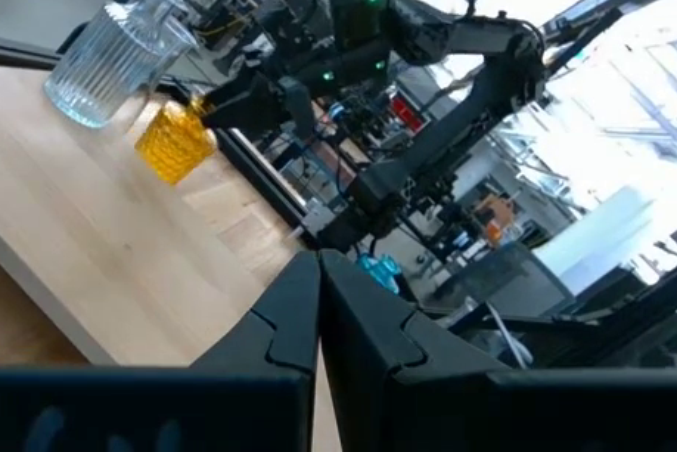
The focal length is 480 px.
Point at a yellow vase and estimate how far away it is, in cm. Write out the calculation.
Pixel: (176, 144)
Edges: (158, 114), (198, 163)
Size in the image = √((198 − 158)² + (163 − 114)²) = 63 px
Real size ≈ 6.7 cm
Depth = focal length × real size / size in the image = 480 × 6.7 / 63 = 51.0 cm
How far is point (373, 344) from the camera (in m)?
0.064
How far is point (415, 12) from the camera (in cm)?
50.7
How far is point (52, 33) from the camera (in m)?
2.993
